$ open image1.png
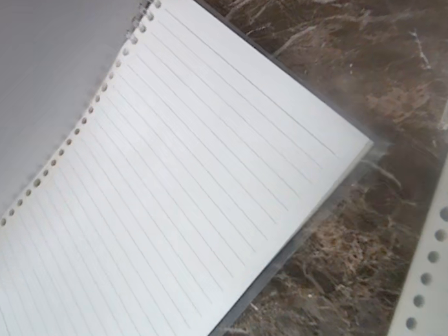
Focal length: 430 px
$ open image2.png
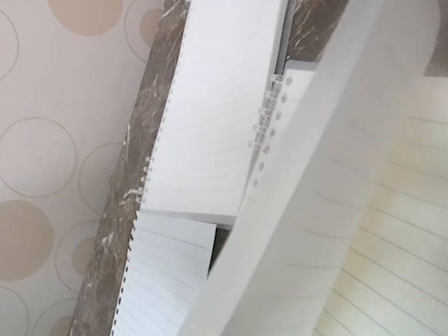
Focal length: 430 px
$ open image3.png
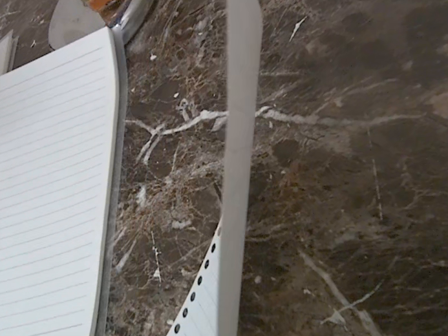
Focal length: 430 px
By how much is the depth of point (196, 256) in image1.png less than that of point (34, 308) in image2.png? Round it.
36 centimeters
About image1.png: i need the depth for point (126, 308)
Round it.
26 centimeters
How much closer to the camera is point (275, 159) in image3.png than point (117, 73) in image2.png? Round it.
38 centimeters
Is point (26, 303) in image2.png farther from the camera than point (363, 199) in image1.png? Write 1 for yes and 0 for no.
1
